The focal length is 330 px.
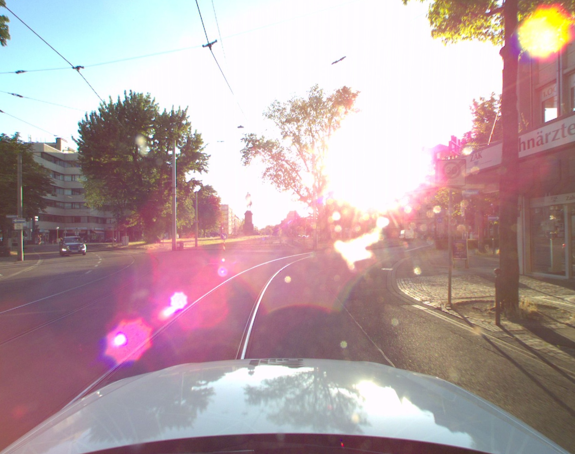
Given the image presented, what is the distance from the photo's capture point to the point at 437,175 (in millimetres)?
7543

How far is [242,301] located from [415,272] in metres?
8.60

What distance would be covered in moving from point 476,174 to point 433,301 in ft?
17.4

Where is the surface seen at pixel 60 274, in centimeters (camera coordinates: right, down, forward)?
(-983, 203, 1374)

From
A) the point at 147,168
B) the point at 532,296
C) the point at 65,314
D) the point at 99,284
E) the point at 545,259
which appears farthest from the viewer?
the point at 147,168

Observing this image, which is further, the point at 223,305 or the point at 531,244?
the point at 531,244

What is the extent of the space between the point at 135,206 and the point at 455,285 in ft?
148

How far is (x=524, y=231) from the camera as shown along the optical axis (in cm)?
1158

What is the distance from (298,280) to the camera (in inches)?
442

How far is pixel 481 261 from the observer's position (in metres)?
18.5

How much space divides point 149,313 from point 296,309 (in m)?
2.93

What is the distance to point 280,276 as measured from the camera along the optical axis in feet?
40.1

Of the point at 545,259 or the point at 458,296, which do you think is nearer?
the point at 458,296

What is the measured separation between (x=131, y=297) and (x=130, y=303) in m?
0.82

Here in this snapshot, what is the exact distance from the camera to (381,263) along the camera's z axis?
58.2 feet

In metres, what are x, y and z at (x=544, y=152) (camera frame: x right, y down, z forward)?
(6.18, -1.76, 8.33)

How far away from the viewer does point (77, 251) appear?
27.2m

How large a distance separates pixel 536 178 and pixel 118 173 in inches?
1845

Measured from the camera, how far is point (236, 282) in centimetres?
1084

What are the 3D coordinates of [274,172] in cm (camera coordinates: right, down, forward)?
(-179, -672, 4175)

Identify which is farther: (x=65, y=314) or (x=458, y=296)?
(x=458, y=296)

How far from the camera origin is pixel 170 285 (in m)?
9.97

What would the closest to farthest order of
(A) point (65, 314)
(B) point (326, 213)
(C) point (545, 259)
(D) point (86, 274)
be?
1. (A) point (65, 314)
2. (C) point (545, 259)
3. (D) point (86, 274)
4. (B) point (326, 213)
